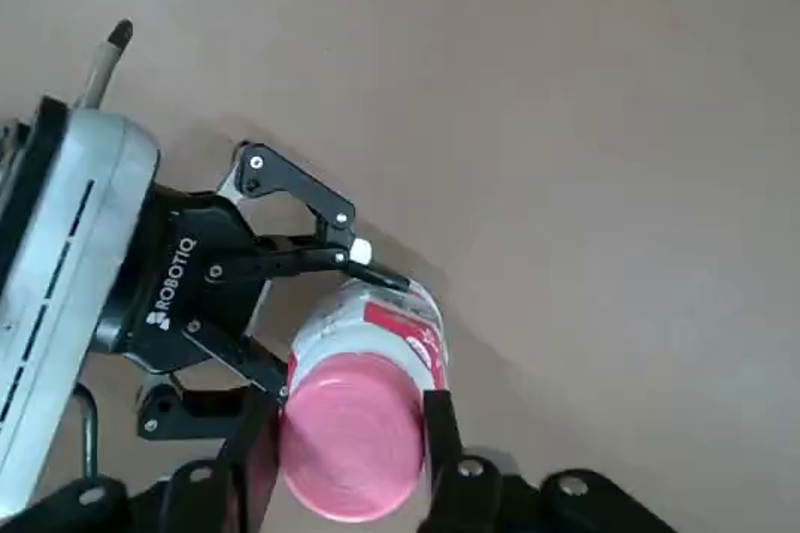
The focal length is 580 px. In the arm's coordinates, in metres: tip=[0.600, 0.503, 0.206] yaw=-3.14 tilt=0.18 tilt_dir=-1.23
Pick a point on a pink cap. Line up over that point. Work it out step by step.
Pink cap: pixel (351, 432)
Going straight down, the gripper lands at: (353, 414)
Offset right in the image ≈ 0.002 m
Offset up in the image ≈ 0.001 m
Image right, in the arm's axes = (cos(yaw), sin(yaw)) = (cos(-3.14), sin(-3.14)) = (-1.000, -0.002)
Image up, in the arm's axes = (-sin(yaw), cos(yaw)) = (0.002, -1.000)
Move = offset right × image right + offset up × image up = 0.002 × (-1.000, -0.002) + 0.001 × (0.002, -1.000) = (-0.002, -0.001) m
Goal = tip + move = (0.600, 0.503) + (-0.002, -0.001) = (0.598, 0.502) m
Length of the move = √((-0.002)² + (-0.001)²) = 0.002 m
Lined up before moving (within 0.02 m)? 0.002 < 0.02, so yes
